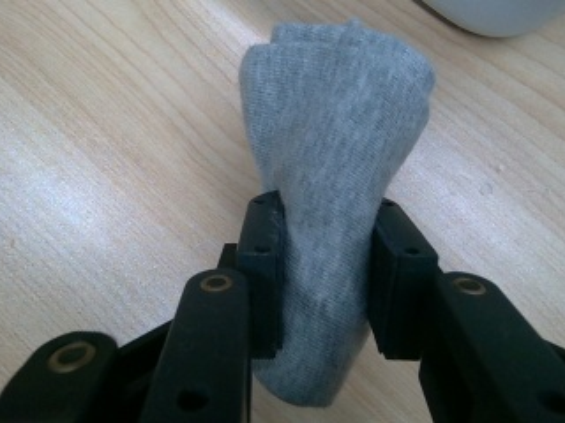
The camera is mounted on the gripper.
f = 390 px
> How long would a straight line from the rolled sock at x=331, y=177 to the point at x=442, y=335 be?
roughly 3.7cm
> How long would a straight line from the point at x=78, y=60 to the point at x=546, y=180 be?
roughly 17.8cm
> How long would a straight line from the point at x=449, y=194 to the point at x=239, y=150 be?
roughly 7.8cm
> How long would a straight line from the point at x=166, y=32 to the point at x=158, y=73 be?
roughly 1.6cm
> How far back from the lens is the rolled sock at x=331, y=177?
Around 8.1cm.
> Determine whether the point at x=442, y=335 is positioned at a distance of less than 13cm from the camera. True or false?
true
